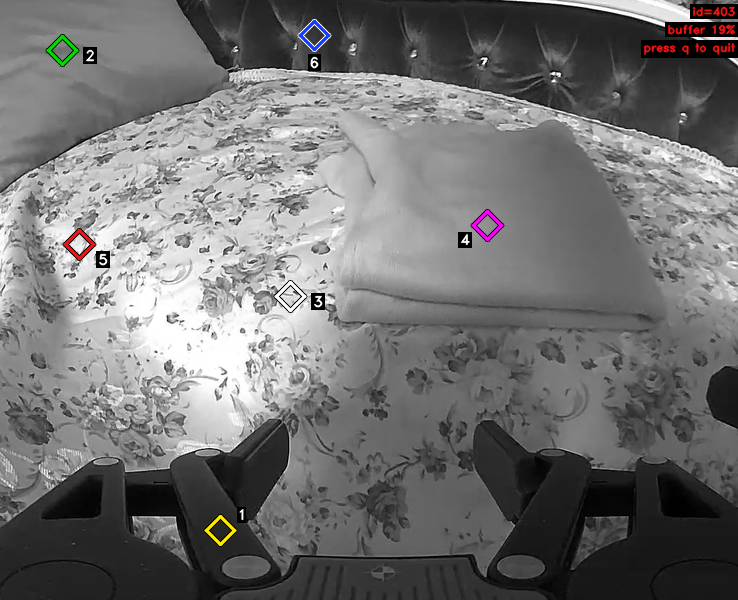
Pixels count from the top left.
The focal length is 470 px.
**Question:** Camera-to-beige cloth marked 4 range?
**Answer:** 9.6 in.

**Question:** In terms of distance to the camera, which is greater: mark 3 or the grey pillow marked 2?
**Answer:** The grey pillow marked 2.

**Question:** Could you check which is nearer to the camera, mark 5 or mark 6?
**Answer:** Mark 5.

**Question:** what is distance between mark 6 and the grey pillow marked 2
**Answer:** 13.9 in.

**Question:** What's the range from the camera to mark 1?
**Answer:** 2.7 in.

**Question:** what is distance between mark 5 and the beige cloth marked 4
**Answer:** 11.7 in.

